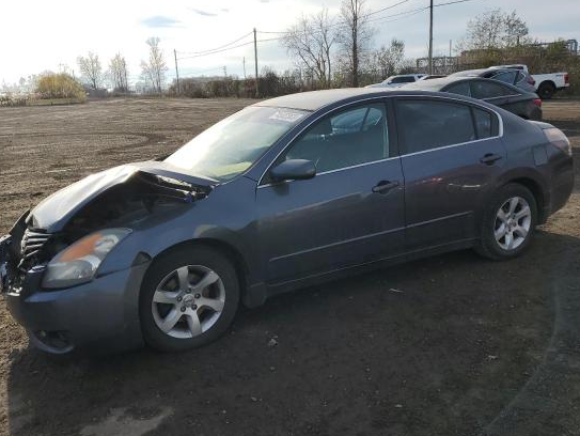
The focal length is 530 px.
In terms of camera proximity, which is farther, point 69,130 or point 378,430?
point 69,130

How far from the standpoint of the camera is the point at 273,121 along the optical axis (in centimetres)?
428

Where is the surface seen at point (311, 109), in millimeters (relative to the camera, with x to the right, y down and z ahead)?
(166, -845, 4157)

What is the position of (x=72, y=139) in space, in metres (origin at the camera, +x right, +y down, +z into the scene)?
(-7.06, -2.54, 17.14)

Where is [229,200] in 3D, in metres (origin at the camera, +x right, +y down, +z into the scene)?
(-0.41, -0.12, 3.60)

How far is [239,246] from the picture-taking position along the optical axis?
11.8ft

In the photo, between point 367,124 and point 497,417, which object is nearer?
point 497,417

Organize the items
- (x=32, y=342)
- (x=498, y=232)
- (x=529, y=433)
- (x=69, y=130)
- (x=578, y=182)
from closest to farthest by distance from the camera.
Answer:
(x=529, y=433) < (x=32, y=342) < (x=498, y=232) < (x=578, y=182) < (x=69, y=130)

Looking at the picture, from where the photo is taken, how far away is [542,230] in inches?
231

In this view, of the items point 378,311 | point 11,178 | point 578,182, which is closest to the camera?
point 378,311

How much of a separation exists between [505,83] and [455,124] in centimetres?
712

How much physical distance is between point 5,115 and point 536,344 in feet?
128

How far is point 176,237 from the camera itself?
3.36 metres

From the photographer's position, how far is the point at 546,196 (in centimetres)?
508

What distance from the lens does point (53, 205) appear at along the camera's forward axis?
3867mm

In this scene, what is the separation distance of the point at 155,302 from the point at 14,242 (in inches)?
52.4

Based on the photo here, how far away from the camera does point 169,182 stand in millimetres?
3633

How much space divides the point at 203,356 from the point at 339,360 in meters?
0.88

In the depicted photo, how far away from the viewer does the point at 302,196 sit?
151 inches

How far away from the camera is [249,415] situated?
114 inches

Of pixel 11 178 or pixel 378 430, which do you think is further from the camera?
pixel 11 178

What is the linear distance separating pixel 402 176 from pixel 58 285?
2618 millimetres

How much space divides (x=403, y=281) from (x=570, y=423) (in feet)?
6.51
